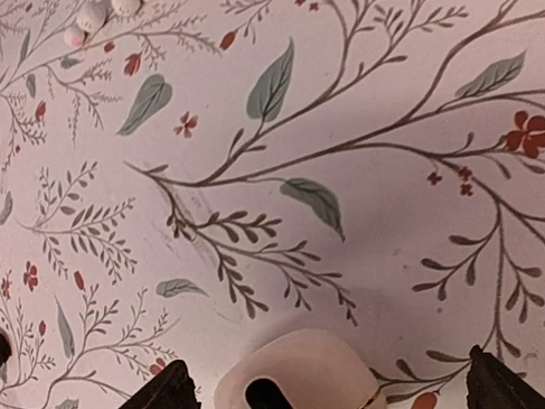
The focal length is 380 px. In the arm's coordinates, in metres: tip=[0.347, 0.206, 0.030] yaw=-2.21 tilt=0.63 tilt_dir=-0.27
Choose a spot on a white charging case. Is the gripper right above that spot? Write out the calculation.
White charging case: at (303, 397)
Where the gripper would land: (334, 375)
Gap right in the picture ≈ -0.008 m
Gap up in the picture ≈ -0.007 m
Picture right, in the arm's axes = (cos(yaw), sin(yaw)) = (cos(-2.21), sin(-2.21)) = (-0.597, -0.803)
Picture up, in the arm's axes = (-sin(yaw), cos(yaw)) = (0.803, -0.597)
Move = gap right × picture right + gap up × picture up = -0.008 × (-0.597, -0.803) + (-0.007) × (0.803, -0.597) = (-0.001, 0.011) m
Target = tip + move = (0.347, 0.206) + (-0.001, 0.011) = (0.346, 0.217) m
Distance to move = √((-0.001)² + 0.011²) = 0.011 m
Lined up (within 0.02 m)? 0.011 < 0.02, so yes
